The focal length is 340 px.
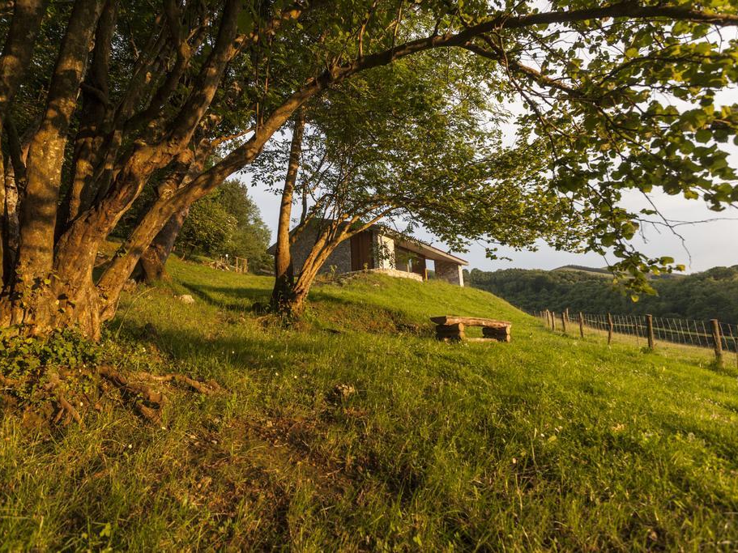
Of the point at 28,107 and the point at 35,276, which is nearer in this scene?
the point at 35,276

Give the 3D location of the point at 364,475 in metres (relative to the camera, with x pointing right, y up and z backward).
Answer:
(-0.06, -2.03, -3.49)

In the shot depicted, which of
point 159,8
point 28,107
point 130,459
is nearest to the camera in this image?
point 130,459

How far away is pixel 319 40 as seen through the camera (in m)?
8.89

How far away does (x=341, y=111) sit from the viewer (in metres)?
10.2

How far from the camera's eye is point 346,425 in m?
4.30

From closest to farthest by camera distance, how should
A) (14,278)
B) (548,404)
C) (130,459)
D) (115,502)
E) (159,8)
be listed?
(115,502) → (130,459) → (14,278) → (548,404) → (159,8)

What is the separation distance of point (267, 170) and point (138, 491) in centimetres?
1060

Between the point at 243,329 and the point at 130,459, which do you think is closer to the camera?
the point at 130,459

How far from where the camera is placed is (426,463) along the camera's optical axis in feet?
12.0

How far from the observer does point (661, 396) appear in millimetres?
6503

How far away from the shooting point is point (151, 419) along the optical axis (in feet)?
11.9

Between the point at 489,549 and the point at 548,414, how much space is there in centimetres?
260

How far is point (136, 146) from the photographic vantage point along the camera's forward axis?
181 inches

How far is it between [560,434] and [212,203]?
2736 centimetres

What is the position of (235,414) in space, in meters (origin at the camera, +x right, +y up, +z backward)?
(-1.67, -1.71, -4.19)

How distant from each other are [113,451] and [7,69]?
4573 mm

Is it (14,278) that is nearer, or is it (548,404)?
(14,278)

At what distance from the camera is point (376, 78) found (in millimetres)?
9777

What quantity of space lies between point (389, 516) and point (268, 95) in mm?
7627

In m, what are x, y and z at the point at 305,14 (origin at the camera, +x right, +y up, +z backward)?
(-1.32, 5.34, -6.95)

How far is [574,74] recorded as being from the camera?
4.85 m

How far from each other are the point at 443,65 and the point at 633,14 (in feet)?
24.2
